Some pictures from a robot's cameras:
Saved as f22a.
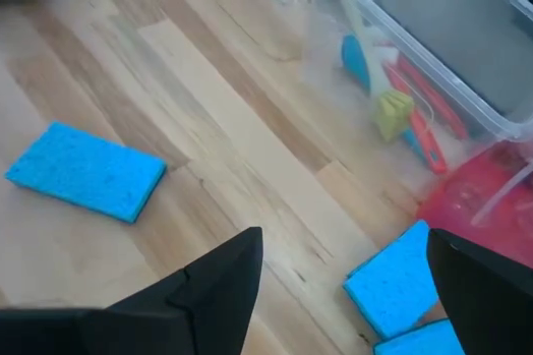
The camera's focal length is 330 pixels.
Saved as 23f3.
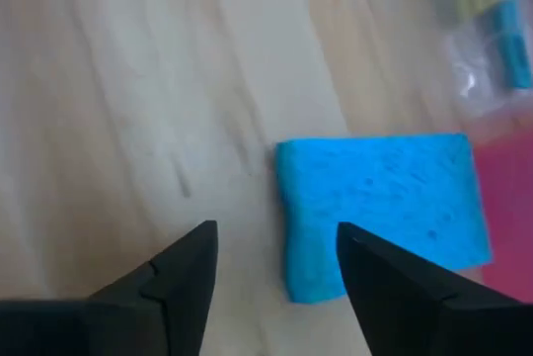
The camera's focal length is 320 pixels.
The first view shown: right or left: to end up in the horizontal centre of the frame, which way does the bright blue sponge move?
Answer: Right.
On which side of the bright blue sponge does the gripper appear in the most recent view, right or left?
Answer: Left.
